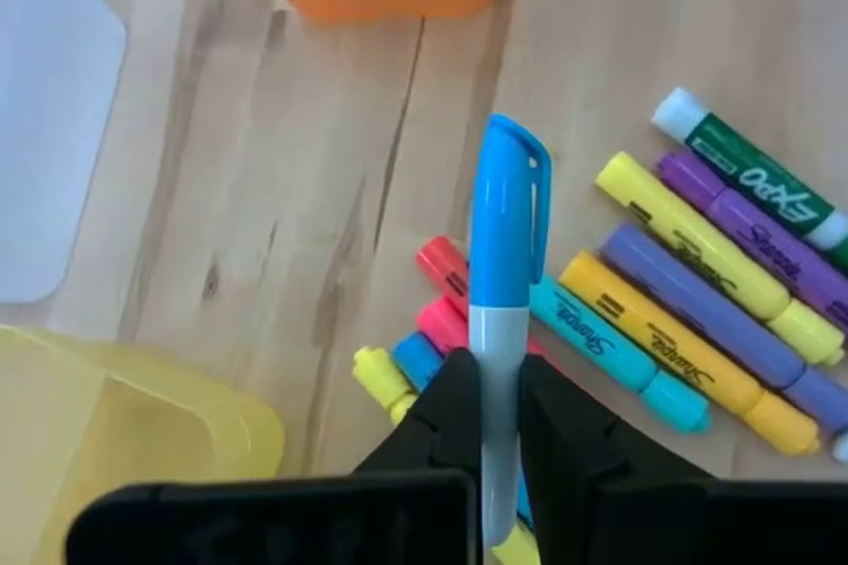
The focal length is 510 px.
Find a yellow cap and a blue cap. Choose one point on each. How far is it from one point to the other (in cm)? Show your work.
Yellow cap: at (801, 327), depth ≈ 20.8 cm
Blue cap: at (511, 181), depth ≈ 9.6 cm
Offset across the image ≈ 13.6 cm
Depth offset = 20.8 - 9.6 = 11.2 cm
Total distance = √(offset across the image² + depth offset²) = √(13.6² + 11.2²) = 17.6 cm
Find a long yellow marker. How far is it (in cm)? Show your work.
Location: (613, 297)
Edges: (569, 266), (816, 450)
Size in the image = √((816 - 569)² + (450 - 266)²) = 308 px
True size ≈ 12.4 cm
Depth = focal length · true size / size in the image = 510 · 12.4 / 308 = 20.5 cm
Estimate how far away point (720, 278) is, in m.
0.22
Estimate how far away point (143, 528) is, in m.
0.04
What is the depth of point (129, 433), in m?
0.26
